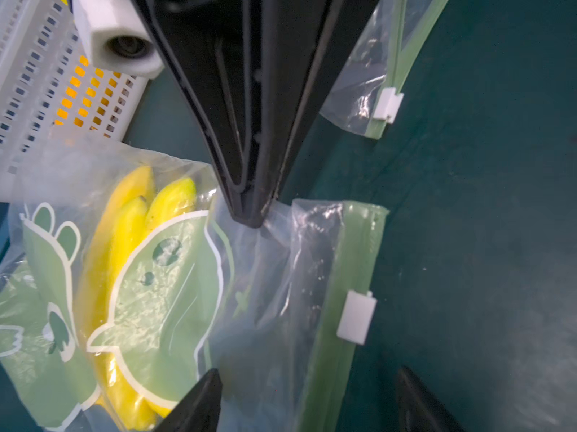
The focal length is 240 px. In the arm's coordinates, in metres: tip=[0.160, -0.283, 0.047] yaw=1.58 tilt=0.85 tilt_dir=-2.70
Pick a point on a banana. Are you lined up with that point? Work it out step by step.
Banana: at (123, 231)
Spot straight below the gripper: (341, 345)
Error right in the image ≈ -0.135 m
Error up in the image ≈ 0.063 m
Image right, in the arm's axes = (cos(yaw), sin(yaw)) = (cos(1.58), sin(1.58)) = (-0.009, 1.000)
Image up, in the arm's axes = (-sin(yaw), cos(yaw)) = (-1.000, -0.009)
Move = error right × image right + error up × image up = -0.135 × (-0.009, 1.000) + 0.063 × (-1.000, -0.009) = (-0.062, -0.136) m
Goal = tip + move = (0.160, -0.283) + (-0.062, -0.136) = (0.098, -0.419) m
Length of the move = √((-0.062)² + (-0.136)²) = 0.149 m
Lined up (within 0.02 m)? 0.149 ≥ 0.02, so no
